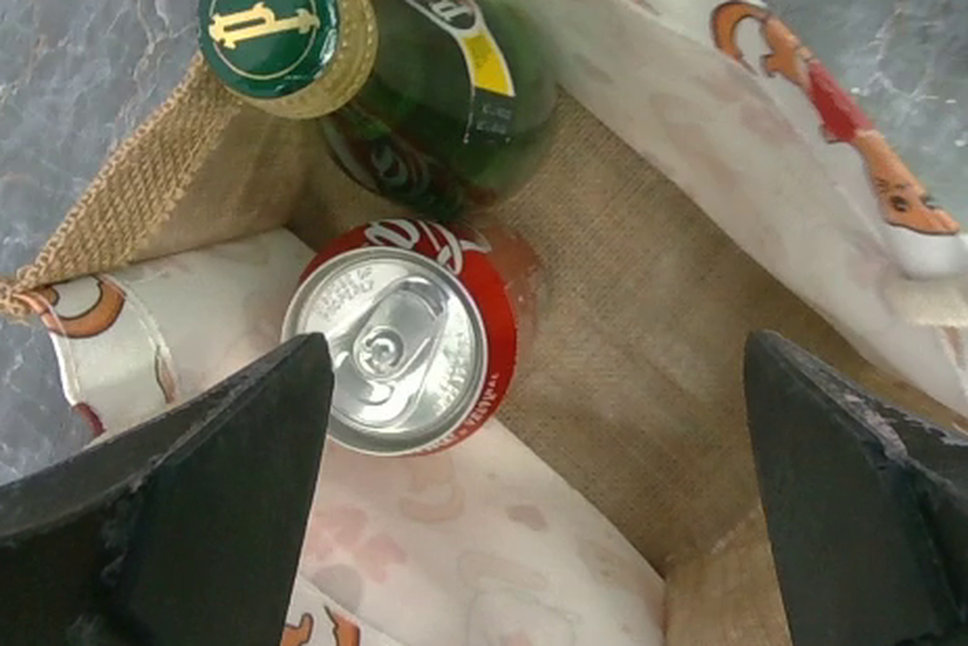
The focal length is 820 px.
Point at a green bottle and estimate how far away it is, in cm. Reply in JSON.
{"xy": [429, 86], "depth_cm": 18.6}
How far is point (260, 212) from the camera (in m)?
0.268
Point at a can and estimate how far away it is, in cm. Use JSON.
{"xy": [423, 306], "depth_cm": 20.7}
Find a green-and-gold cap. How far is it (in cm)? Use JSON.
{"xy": [285, 17], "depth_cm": 13.1}
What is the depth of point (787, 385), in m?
0.119
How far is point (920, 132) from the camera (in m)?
0.301
